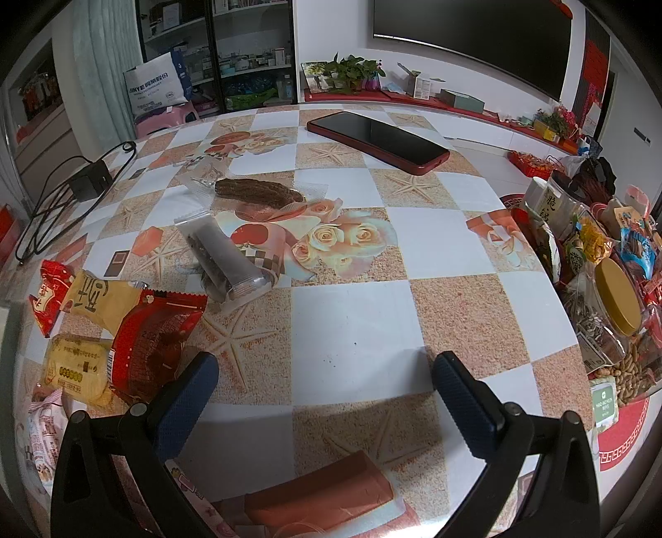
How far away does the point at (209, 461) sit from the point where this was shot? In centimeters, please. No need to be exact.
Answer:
Around 9 centimeters.
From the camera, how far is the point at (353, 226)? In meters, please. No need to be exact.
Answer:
Close to 0.18 meters.
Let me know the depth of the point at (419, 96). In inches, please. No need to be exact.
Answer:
I'd say 54 inches.
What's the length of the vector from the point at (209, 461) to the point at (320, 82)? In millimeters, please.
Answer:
1832 millimeters or so.
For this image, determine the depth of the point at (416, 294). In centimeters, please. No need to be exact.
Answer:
14 centimeters from the camera.
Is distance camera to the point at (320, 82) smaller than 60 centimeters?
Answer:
No.
